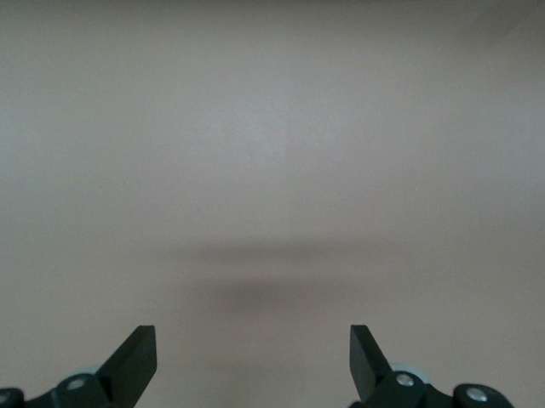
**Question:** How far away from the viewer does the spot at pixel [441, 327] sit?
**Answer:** 589 millimetres

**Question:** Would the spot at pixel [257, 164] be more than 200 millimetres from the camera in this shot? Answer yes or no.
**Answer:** yes

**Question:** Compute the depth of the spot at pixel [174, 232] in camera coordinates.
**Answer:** 573 millimetres

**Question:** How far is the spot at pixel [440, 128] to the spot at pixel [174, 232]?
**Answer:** 489 millimetres

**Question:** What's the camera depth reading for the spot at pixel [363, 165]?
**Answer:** 562 millimetres

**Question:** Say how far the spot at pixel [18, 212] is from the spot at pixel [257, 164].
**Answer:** 425 millimetres

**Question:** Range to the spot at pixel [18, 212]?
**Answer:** 569 millimetres

